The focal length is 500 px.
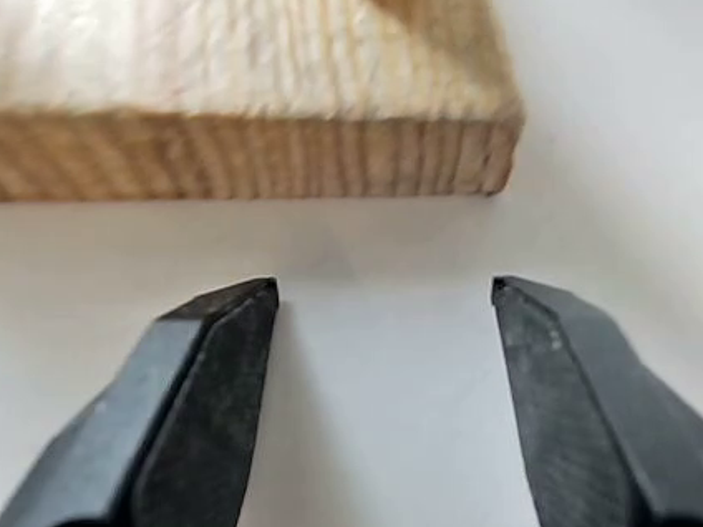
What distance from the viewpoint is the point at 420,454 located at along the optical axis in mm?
92

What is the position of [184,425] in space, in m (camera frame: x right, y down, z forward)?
(-0.020, 0.020, 0.065)

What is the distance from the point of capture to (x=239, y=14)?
0.334ft

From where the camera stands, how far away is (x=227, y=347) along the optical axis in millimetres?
78

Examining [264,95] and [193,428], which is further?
[264,95]

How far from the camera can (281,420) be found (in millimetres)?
95

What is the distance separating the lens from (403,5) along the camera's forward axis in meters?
0.106

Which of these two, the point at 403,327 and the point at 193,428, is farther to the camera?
the point at 403,327

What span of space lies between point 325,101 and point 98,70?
4.0 cm

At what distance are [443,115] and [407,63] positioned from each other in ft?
0.044

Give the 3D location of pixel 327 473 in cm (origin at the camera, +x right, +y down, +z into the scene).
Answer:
(-0.4, 3.7, 9.1)

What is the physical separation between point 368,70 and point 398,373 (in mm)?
60

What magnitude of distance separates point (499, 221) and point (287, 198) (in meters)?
0.048

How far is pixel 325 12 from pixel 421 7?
0.067 ft

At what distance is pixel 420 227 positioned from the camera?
0.368ft

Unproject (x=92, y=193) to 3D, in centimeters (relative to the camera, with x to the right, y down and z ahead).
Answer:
(-5.2, -1.4, 10.9)

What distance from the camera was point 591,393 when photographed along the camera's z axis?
0.194 feet

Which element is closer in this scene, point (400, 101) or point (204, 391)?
point (204, 391)

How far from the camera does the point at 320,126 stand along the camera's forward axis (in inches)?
3.78

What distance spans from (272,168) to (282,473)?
2.31 inches

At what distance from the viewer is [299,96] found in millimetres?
95
